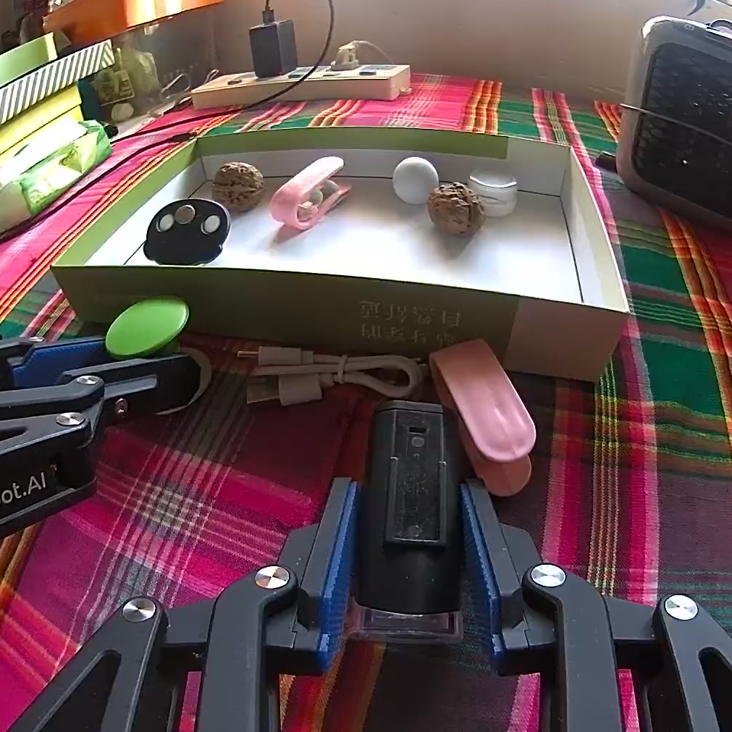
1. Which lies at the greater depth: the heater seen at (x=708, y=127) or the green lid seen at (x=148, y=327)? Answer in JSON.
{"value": "heater"}
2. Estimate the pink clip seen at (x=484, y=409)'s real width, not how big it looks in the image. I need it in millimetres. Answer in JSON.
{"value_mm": 20}
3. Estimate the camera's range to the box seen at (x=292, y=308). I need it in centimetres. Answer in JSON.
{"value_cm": 15.3}
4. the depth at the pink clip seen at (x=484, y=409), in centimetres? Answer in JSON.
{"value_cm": 12.3}
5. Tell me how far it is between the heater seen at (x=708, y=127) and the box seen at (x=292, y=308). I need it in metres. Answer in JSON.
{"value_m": 0.259}
